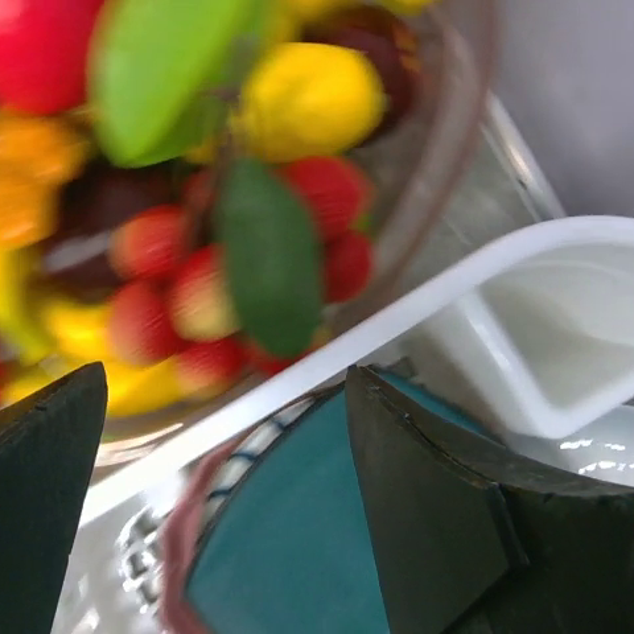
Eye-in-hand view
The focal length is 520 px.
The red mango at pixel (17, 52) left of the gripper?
Yes.

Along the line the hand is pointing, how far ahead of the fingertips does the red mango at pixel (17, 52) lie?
5.1 inches.

